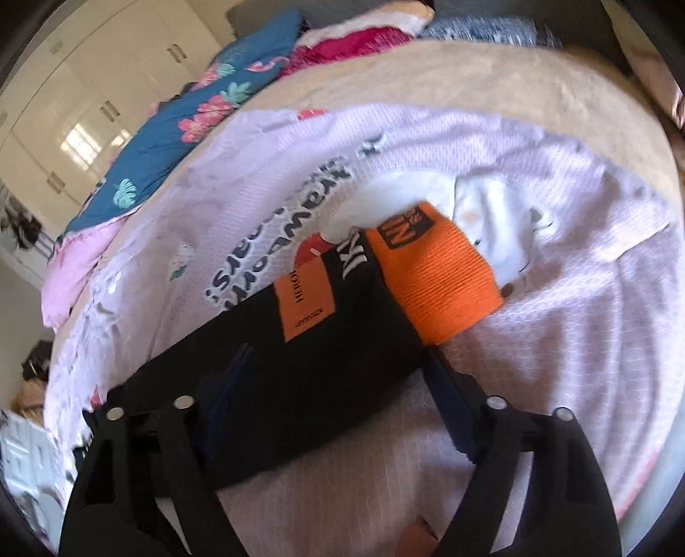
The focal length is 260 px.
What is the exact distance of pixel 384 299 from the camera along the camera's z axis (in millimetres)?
129

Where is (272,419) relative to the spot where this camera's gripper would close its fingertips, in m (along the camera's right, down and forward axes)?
(-0.040, 0.042, 0.003)

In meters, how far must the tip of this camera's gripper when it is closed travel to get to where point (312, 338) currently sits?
0.03

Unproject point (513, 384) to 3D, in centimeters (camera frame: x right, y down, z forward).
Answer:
(7.6, 4.5, 9.1)

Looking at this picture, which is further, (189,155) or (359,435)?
(189,155)

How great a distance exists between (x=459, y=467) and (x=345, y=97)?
47.4 centimetres

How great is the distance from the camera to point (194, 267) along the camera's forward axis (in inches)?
9.63

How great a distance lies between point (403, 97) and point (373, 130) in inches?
4.75

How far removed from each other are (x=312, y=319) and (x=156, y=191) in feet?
2.67

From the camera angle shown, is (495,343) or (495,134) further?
(495,134)

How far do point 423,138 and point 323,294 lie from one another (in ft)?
0.52

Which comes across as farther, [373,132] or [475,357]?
[373,132]

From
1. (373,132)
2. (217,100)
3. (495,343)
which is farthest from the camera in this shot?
(217,100)

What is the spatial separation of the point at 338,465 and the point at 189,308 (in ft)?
0.65

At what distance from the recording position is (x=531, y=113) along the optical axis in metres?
0.18

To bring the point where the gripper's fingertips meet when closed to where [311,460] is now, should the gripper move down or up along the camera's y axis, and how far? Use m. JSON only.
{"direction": "down", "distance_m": 0.054}

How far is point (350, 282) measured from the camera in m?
0.15

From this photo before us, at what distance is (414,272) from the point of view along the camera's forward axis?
0.413 ft

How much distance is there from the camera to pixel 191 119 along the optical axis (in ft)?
2.08

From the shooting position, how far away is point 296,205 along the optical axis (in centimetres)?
22.2

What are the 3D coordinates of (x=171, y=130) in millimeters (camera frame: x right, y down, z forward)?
(-549, -491, 616)

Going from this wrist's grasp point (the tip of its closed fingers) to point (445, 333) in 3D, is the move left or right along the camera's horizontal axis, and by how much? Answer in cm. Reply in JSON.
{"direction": "right", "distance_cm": 4.9}

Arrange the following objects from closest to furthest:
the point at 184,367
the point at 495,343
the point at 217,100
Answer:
the point at 495,343 → the point at 184,367 → the point at 217,100

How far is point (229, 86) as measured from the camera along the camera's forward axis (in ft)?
2.15

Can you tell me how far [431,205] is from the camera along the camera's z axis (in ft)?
0.51

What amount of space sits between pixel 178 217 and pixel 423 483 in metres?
0.45

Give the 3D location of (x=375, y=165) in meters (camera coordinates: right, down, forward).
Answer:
(0.029, -0.097, 0.204)
